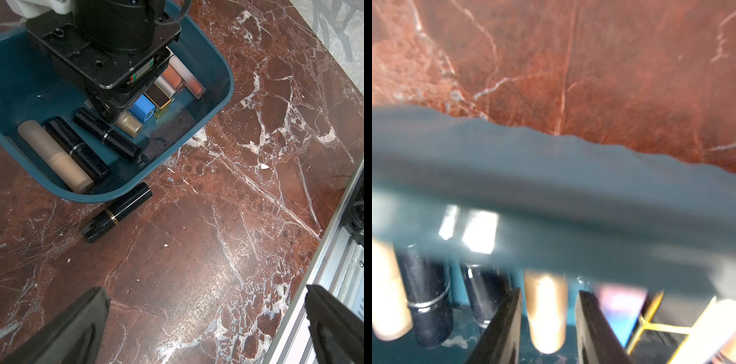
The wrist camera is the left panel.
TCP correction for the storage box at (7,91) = left: 19.4 centimeters and up: 7.1 centimeters
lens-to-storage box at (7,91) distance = 20.0 centimeters
